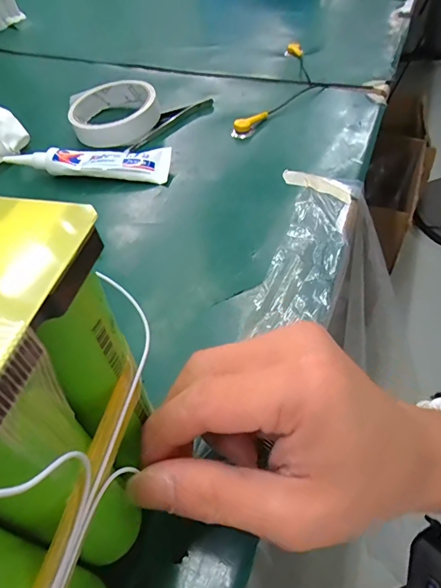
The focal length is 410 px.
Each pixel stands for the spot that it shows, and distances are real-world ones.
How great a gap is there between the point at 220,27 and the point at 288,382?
955 millimetres

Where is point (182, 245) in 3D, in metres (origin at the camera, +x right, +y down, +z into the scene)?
(-0.033, -0.042, 0.356)

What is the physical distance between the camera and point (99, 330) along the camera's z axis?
0.399 ft

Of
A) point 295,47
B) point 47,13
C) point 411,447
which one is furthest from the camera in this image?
point 47,13

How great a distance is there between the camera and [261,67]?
1.806 ft

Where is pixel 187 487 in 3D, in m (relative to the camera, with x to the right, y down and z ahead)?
(-0.012, 0.070, 0.149)

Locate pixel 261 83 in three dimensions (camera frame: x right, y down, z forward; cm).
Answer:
(4.6, -23.8, 46.6)

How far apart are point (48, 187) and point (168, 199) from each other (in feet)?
0.388

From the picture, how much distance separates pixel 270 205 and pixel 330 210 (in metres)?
0.050

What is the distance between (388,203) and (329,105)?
2.274 feet

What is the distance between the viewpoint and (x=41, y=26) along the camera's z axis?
1.878 metres

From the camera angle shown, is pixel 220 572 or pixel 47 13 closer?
pixel 220 572

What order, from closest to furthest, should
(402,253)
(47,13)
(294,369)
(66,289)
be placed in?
1. (66,289)
2. (294,369)
3. (402,253)
4. (47,13)

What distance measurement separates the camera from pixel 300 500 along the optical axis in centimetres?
14.4

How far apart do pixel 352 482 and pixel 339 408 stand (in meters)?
0.028

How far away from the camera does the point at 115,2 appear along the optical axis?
174.5cm

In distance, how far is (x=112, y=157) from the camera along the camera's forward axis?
363 mm

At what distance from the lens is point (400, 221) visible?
0.870 meters

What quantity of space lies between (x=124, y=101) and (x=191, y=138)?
0.096m

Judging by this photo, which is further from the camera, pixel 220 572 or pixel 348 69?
pixel 348 69

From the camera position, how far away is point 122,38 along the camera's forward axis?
6.037ft

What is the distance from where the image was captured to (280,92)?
445mm

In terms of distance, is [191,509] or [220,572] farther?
[220,572]
